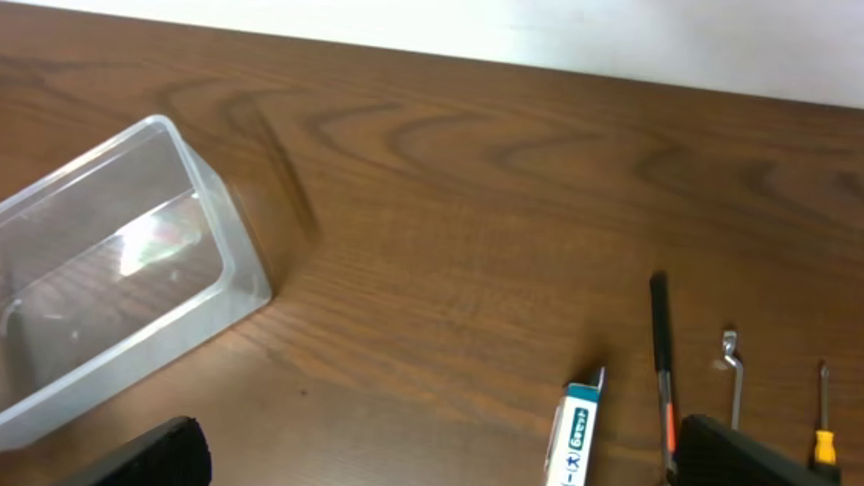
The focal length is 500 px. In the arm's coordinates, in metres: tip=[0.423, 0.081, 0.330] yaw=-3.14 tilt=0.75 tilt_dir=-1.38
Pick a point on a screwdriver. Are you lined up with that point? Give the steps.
Screwdriver: at (823, 462)
Spot straight below the gripper: (500, 437)
Offset right in the image ≈ 0.235 m
Offset up in the image ≈ -0.014 m
Image right, in the arm's axes = (cos(yaw), sin(yaw)) = (cos(-3.14), sin(-3.14)) = (-1.000, -0.002)
Image up, in the arm's axes = (-sin(yaw), cos(yaw)) = (0.002, -1.000)
Move = offset right × image right + offset up × image up = 0.235 × (-1.000, -0.002) + (-0.014) × (0.002, -1.000) = (-0.235, 0.014) m
Target = tip + move = (0.423, 0.081) + (-0.235, 0.014) = (0.188, 0.095) m
Distance to move = √((-0.235)² + 0.014²) = 0.235 m
Lined up (within 0.02 m)? 0.235 ≥ 0.02, so no
